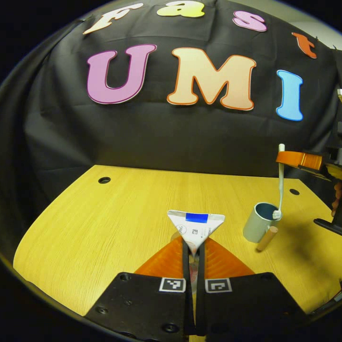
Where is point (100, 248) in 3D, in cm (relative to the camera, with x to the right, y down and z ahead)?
(-18.8, 21.4, 30.7)

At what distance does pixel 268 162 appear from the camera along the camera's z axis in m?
0.628

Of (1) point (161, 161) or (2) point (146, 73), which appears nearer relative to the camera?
(2) point (146, 73)

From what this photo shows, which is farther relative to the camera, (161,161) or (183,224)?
(161,161)

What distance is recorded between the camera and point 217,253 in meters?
0.101

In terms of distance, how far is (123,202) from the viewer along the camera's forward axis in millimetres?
485

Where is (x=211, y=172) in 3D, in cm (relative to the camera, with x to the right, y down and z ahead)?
(18.9, 0.9, 69.0)

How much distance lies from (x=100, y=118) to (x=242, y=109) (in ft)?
1.961

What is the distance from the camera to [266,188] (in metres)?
0.576

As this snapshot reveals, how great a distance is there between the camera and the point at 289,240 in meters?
0.300

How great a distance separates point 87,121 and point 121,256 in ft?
1.994

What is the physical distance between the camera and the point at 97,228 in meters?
0.369

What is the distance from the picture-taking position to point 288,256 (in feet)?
0.816

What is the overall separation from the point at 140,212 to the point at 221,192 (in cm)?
31.3

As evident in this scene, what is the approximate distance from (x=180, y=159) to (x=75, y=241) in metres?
0.544

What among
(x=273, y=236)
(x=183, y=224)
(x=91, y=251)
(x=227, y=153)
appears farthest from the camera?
(x=227, y=153)

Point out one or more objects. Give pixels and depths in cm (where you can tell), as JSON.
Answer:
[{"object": "wooden worktop", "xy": [91, 237], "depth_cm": 33.5}, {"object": "toothbrush", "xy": [280, 183]}, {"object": "toothpaste", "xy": [196, 227], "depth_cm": 13.0}]

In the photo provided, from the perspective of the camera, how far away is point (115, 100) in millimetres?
528
